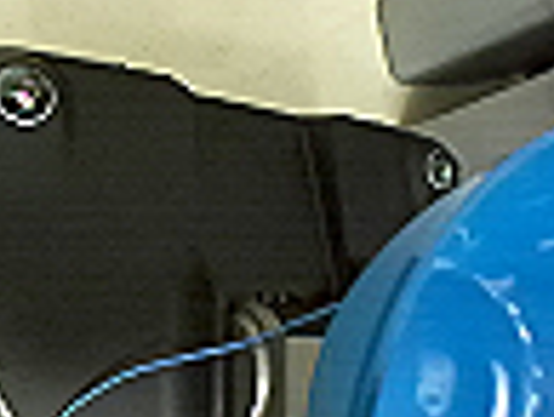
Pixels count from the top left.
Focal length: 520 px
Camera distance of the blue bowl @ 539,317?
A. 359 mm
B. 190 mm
B
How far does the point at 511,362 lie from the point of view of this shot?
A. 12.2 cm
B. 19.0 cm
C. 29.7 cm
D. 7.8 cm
B
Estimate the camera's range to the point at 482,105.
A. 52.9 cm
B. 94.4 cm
B
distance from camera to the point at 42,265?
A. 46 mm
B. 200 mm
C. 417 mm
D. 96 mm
C
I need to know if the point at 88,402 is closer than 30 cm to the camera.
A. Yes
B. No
B
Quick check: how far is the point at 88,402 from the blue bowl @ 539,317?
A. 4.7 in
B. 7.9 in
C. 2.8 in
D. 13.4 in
D
